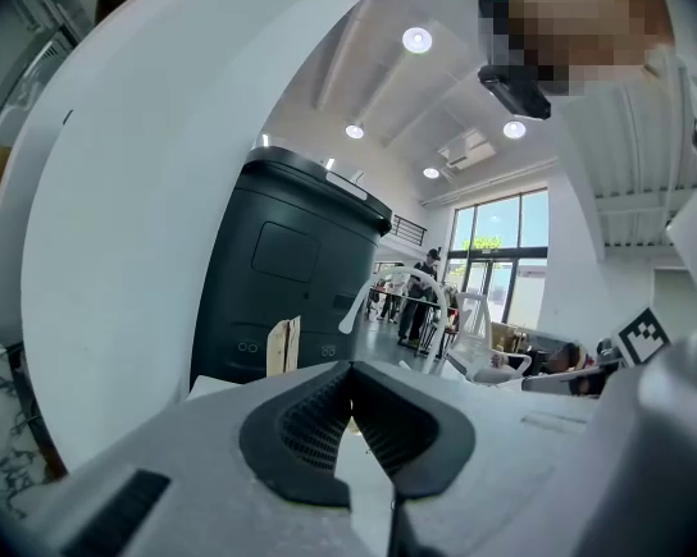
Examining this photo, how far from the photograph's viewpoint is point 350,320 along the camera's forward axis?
1.351 feet

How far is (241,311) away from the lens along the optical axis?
0.427 m

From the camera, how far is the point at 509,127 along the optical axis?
8.956ft

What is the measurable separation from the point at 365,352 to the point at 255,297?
6.782ft

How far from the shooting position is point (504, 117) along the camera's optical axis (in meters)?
2.903

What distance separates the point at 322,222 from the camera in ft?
1.643

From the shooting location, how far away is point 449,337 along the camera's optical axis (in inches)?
105.67

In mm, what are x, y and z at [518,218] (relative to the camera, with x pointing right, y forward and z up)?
(4475, 3972, 1531)

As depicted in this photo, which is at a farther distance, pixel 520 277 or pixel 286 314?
pixel 520 277

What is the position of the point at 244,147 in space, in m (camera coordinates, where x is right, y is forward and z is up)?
(-0.207, 0.307, 0.256)

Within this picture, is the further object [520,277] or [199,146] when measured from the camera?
[520,277]

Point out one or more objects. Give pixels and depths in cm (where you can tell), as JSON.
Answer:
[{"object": "dark bin", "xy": [283, 279], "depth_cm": 46.8}, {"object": "white curved panel", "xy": [133, 200]}]

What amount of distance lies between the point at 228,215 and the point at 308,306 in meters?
0.304

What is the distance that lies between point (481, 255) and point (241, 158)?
239.99 inches

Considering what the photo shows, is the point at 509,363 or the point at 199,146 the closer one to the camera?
the point at 199,146

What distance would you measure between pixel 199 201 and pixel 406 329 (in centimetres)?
300.6

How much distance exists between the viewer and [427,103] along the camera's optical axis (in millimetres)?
3505

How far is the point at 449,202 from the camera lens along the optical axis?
5.843 meters
